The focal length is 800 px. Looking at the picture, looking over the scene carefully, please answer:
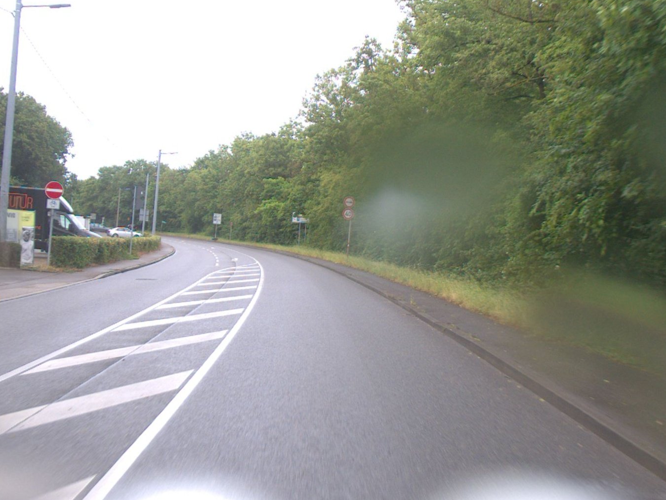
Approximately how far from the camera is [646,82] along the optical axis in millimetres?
9790

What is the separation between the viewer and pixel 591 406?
7.01 metres

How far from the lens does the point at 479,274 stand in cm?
2245

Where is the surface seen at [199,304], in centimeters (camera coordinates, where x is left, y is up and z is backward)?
(313, -121, -1875)

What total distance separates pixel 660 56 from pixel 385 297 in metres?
11.7

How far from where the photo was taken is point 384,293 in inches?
898

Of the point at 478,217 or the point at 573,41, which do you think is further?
the point at 478,217

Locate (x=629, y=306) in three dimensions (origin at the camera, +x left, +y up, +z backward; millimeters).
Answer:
(-5249, -956, -14053)

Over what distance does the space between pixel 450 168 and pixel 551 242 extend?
14702 mm

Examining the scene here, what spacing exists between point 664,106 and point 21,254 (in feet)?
76.3

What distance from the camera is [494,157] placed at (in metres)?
25.0

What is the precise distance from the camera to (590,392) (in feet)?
25.1

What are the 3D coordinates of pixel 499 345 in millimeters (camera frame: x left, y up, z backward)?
(-2271, -1247, -10855)

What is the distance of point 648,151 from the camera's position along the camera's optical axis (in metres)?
10.3

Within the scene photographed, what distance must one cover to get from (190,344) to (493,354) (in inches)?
171

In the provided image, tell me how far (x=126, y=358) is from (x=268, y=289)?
14.3 m

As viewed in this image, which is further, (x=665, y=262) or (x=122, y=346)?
(x=665, y=262)

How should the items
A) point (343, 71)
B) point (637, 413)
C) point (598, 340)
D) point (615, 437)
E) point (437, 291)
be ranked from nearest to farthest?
point (615, 437) < point (637, 413) < point (598, 340) < point (437, 291) < point (343, 71)

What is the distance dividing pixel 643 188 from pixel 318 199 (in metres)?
55.1

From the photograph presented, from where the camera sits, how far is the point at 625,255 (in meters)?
14.3

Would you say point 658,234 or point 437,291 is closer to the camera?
point 658,234

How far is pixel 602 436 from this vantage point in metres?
6.27

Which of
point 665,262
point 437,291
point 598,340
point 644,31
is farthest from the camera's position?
point 437,291
